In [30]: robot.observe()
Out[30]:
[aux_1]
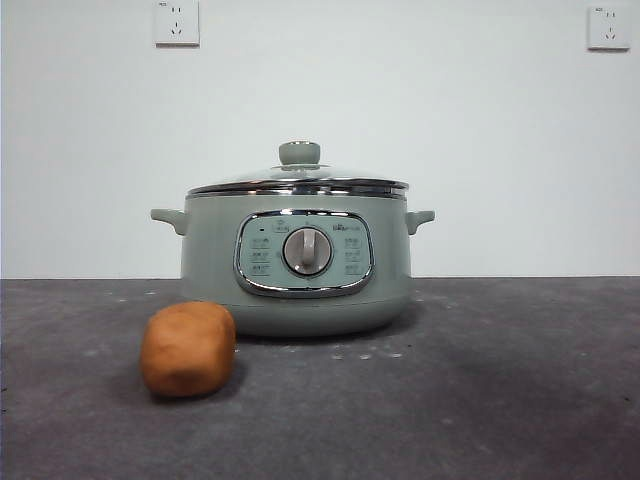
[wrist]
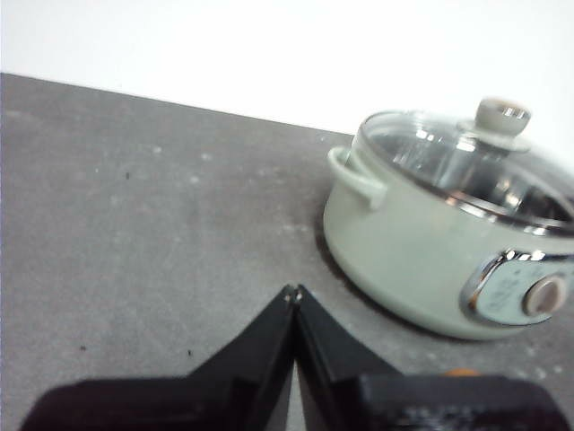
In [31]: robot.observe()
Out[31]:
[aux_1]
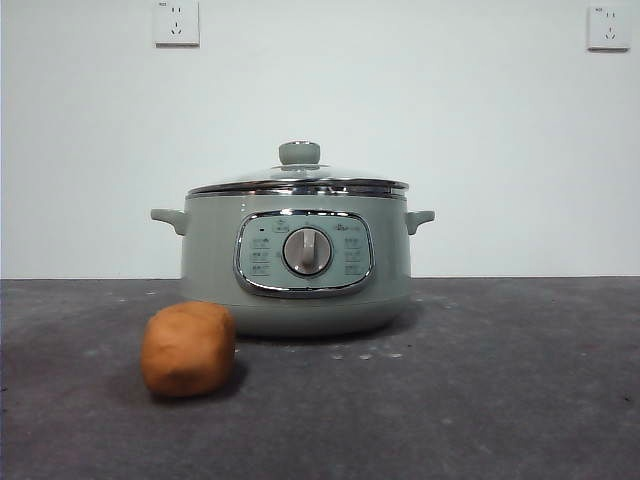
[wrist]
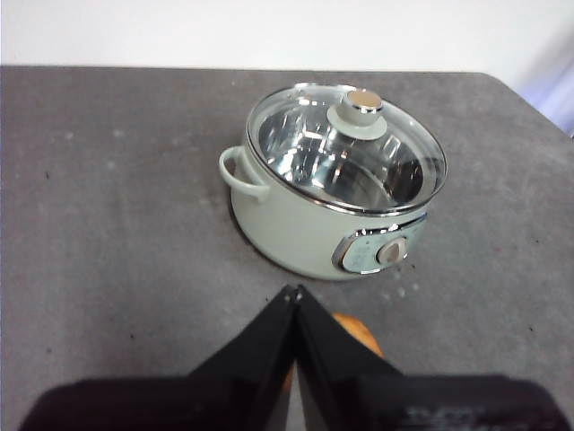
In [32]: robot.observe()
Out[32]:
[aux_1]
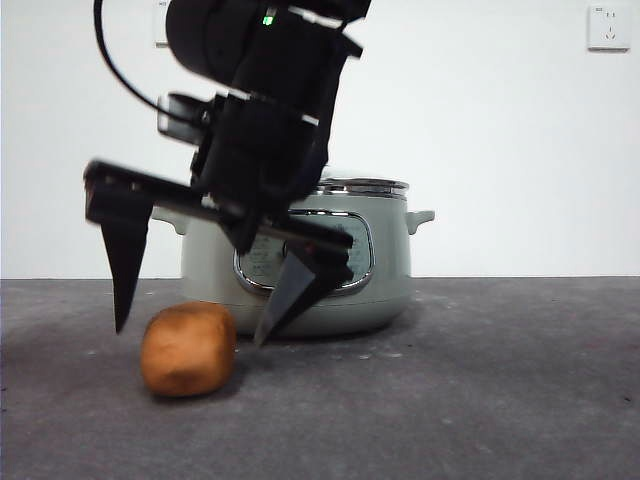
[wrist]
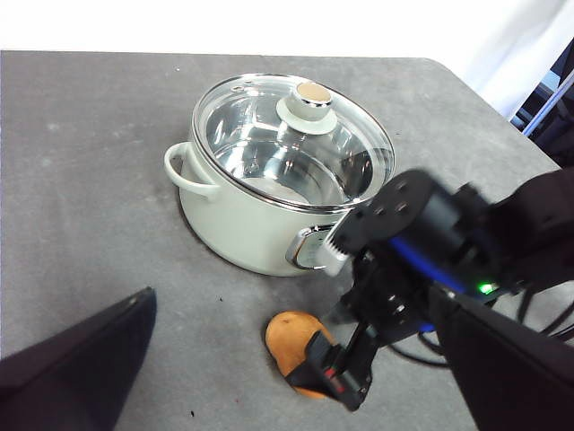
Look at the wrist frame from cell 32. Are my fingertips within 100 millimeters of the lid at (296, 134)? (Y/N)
N
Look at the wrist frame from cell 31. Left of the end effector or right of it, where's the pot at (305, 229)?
right
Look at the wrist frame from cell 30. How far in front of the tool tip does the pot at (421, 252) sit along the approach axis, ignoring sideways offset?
about 187 millimeters
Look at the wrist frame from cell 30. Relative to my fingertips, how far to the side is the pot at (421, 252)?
105 millimeters to the right
